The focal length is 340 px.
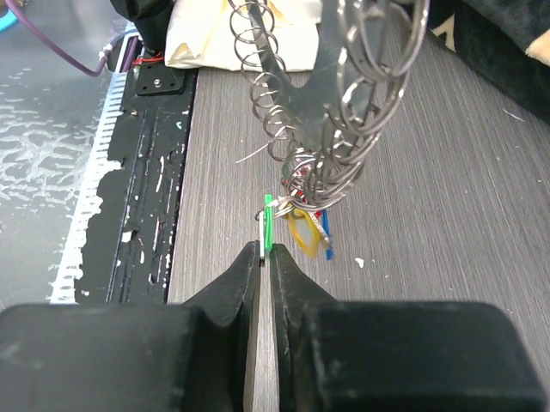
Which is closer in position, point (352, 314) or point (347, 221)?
point (352, 314)

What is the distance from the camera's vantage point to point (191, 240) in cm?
36.2

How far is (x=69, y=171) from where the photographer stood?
42.6cm

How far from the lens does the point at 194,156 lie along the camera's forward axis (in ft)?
1.344

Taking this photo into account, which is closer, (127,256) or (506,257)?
(506,257)

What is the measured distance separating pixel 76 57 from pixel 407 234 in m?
0.553

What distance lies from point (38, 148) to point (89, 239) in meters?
0.177

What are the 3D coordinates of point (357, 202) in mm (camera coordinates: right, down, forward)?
(91, -7, 352)

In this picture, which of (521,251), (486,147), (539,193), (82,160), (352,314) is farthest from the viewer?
(82,160)

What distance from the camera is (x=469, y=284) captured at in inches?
11.89

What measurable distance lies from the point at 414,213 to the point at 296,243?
4.84 inches

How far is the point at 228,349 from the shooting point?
55 millimetres

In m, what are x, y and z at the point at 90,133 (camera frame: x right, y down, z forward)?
(-0.241, -0.103, 0.449)

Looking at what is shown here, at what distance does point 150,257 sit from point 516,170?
0.390 metres

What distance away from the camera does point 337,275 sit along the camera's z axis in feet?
1.061

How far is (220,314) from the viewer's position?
7.2 centimetres

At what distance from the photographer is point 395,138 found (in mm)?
379

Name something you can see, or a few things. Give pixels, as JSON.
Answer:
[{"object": "green key", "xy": [269, 225]}, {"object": "coil", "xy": [344, 112]}]
